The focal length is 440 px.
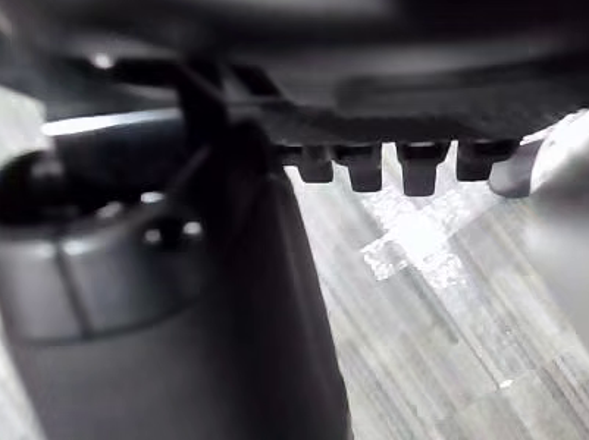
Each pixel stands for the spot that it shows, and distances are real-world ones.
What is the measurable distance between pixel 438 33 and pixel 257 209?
0.029 meters

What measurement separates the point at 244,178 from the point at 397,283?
2.062 feet

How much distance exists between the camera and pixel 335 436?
6.8 cm

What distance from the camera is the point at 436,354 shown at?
64.6cm

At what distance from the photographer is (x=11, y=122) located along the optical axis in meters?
0.895

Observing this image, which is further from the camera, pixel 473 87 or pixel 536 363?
pixel 536 363

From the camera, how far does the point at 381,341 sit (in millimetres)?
677

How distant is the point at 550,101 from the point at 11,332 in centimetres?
6.7

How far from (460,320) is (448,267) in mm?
82

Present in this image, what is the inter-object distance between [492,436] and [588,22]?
733 millimetres

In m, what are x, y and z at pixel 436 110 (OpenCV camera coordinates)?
(0.020, -0.015, 0.060)

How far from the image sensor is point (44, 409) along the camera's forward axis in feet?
0.155

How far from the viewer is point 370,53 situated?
49 millimetres

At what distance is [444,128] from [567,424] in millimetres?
704

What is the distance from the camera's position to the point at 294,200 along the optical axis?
7.6cm

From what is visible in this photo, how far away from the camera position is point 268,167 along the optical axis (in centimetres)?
6.6

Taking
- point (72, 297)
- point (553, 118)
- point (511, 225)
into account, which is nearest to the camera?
point (72, 297)

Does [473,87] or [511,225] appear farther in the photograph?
[511,225]

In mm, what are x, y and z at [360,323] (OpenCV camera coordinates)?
(105, 164, 686)

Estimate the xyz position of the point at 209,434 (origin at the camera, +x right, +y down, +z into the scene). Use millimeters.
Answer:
(-9, 22, 47)

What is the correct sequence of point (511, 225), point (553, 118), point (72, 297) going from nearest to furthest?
point (72, 297), point (553, 118), point (511, 225)

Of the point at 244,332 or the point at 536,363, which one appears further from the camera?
the point at 536,363

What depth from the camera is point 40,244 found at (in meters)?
0.041
